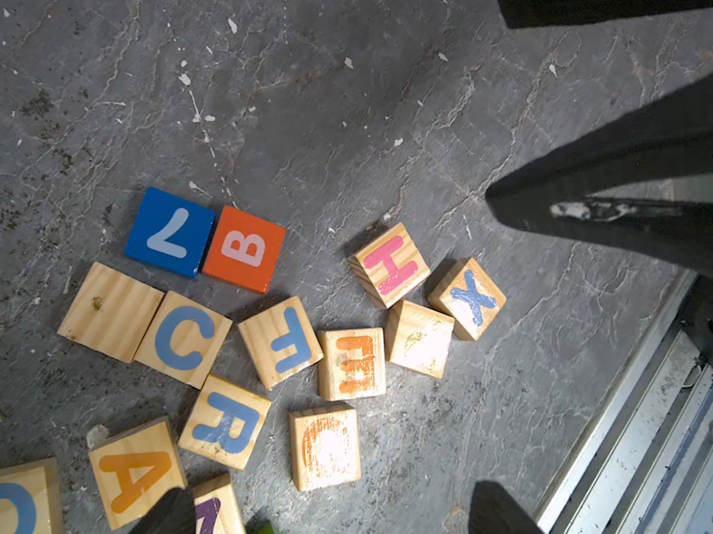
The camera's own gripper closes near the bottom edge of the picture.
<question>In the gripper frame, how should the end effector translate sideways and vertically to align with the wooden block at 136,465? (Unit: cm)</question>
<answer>7.7 to the left and 5.3 down</answer>
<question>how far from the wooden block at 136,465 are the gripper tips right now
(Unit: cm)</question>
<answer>10.9</answer>
